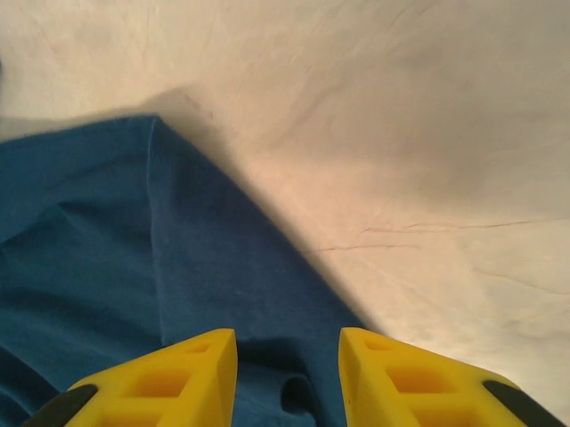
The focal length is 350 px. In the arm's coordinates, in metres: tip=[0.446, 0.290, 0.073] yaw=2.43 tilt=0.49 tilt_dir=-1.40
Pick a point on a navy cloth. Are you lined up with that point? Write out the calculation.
Navy cloth: at (135, 253)
Spot straight below the gripper: (337, 279)
Error right in the picture: about -0.106 m
Error up in the picture: about 0.002 m
Picture right, in the arm's axes = (cos(yaw), sin(yaw)) = (cos(2.43), sin(2.43)) = (-0.757, 0.653)
Picture up, in the arm's axes = (-sin(yaw), cos(yaw)) = (-0.653, -0.757)
Move = error right * picture right + error up * picture up = -0.106 * (-0.757, 0.653) + 0.002 * (-0.653, -0.757) = (0.079, -0.071) m
Goal = tip + move = (0.446, 0.290) + (0.079, -0.071) = (0.525, 0.219) m
Distance to move = sqrt(0.079^2 + (-0.071)^2) = 0.106 m
Lined up (within 0.02 m)? 0.106 >= 0.02, so no
